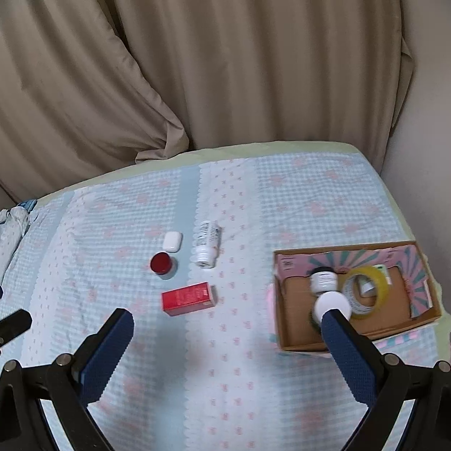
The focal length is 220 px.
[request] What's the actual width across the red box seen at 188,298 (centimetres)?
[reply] 5.4 cm.
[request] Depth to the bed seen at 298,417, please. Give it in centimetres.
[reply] 29.5 cm.
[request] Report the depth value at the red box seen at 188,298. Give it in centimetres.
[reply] 43.6 cm.
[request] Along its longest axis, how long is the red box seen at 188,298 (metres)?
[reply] 0.115 m.
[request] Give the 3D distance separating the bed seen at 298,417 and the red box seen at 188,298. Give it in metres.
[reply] 0.318 m.
